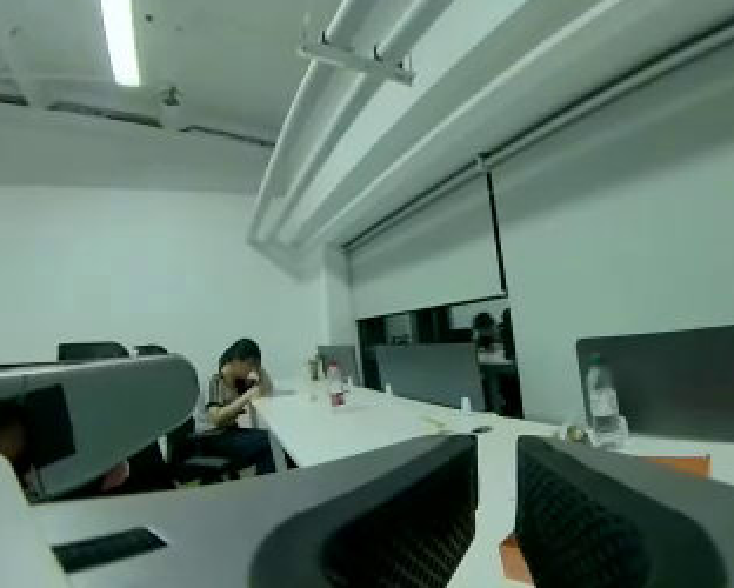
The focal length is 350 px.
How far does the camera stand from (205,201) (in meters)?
3.753

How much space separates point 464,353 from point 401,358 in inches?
20.00

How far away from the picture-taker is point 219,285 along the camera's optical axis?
368.2cm

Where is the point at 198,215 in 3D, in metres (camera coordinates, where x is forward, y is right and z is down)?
(3.708, -1.744, -0.766)

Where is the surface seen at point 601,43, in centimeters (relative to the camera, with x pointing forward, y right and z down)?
(71.5, 60.7, -71.8)

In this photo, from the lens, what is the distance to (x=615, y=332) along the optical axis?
3.154 feet

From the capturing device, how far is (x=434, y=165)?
1.612 m

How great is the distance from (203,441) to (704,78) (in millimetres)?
2833

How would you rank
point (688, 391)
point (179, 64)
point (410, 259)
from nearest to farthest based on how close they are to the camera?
point (688, 391) < point (410, 259) < point (179, 64)

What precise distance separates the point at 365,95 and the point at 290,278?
270.0 cm

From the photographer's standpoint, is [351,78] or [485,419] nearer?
[485,419]

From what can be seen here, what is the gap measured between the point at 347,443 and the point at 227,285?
2880 millimetres

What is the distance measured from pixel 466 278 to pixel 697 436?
1.236 m

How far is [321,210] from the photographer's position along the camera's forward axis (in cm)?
287.4

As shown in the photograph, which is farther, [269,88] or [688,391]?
[269,88]

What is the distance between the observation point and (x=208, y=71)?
9.876ft

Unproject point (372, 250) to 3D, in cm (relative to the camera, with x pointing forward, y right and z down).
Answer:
(270.9, 3.7, -32.2)

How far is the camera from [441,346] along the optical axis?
4.604ft

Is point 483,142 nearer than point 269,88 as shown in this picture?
Yes

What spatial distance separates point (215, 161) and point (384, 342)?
2.683m

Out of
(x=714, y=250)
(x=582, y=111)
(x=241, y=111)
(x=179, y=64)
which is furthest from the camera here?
(x=241, y=111)

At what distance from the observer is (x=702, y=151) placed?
636mm

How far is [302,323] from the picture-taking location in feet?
12.689
